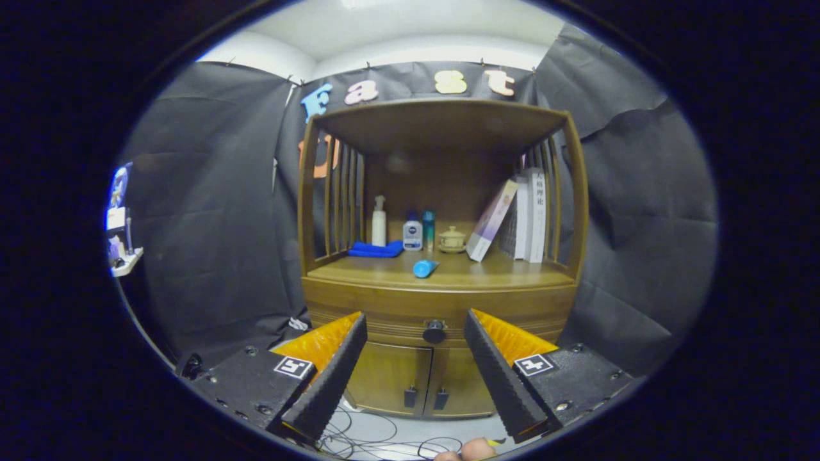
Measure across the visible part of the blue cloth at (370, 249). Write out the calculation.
Actual size ~ 15.4 cm
Edge pixels: (348, 251), (403, 248)
Size in the image = sqrt((403 - 348)**2 + (251 - 248)**2) = 55 px
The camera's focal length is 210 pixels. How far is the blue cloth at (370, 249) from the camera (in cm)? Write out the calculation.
Depth = focal length * actual size / size in the image = 210 * 15.4 / 55 = 58.8 cm
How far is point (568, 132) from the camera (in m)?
0.28
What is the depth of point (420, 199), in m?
0.66
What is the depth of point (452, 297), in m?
0.32
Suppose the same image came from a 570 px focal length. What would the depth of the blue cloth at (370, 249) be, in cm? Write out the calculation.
Depth = focal length * actual size / size in the image = 570 * 15.4 / 55 = 159.6 cm
